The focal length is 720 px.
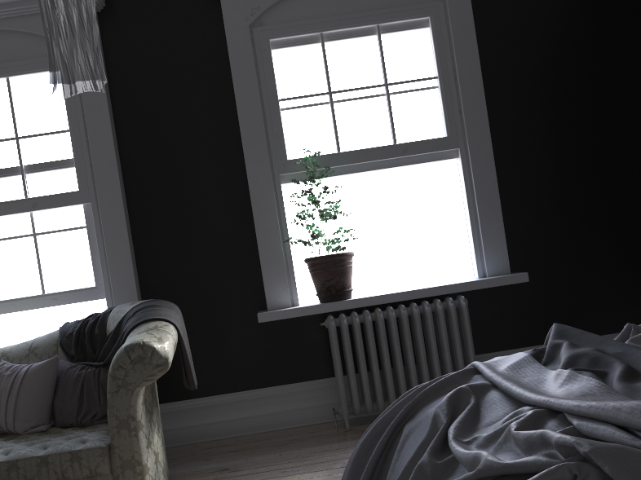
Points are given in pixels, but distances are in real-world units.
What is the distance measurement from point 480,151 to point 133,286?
2767 millimetres

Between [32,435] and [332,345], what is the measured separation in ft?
6.79

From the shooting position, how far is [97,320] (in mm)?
4700

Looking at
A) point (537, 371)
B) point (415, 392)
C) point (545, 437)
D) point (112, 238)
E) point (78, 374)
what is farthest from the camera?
point (112, 238)

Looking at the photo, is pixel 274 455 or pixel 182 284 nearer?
pixel 274 455

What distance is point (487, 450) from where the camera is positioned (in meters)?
2.05

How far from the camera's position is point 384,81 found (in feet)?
18.1

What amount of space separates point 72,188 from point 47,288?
0.78 m

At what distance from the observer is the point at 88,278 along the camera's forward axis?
5.37 m

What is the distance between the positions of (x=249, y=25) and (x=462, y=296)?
2.53m

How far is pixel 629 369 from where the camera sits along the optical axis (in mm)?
2285

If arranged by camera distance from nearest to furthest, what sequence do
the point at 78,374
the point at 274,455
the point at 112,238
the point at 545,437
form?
the point at 545,437, the point at 78,374, the point at 274,455, the point at 112,238

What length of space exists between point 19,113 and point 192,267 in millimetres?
1706

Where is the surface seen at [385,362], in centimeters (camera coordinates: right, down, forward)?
(46, 87, 513)

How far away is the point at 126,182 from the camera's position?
214 inches

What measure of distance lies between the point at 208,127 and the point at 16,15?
159 centimetres

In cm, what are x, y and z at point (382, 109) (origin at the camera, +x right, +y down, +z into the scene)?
(46, -98, 550)

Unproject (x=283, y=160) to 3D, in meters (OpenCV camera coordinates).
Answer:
(-0.28, -0.59, 5.41)

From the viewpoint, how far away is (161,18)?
5.52m

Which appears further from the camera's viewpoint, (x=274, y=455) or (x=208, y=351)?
(x=208, y=351)

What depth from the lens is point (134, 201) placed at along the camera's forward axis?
5.44 m

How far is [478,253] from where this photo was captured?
5474 mm

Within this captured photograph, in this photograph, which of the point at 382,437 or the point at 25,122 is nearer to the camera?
the point at 382,437
